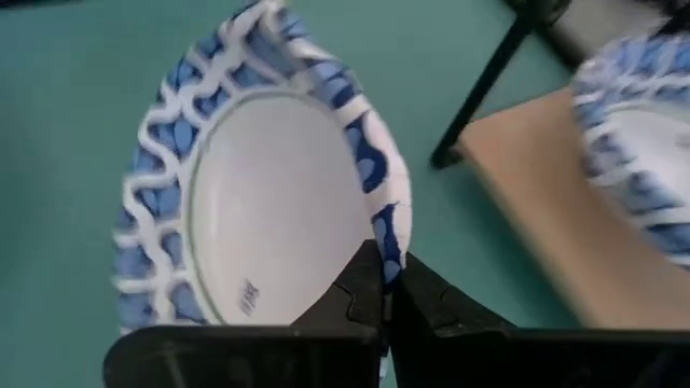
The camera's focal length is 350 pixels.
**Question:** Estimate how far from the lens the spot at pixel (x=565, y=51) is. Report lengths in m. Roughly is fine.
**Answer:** 0.35 m

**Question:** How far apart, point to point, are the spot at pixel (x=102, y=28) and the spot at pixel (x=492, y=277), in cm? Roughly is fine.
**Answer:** 37 cm

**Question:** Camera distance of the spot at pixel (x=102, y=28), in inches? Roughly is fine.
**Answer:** 11 in

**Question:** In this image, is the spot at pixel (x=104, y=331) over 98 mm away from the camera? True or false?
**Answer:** True

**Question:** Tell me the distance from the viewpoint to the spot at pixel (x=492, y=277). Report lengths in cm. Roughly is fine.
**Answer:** 25 cm

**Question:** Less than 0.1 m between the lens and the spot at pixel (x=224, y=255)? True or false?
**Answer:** False

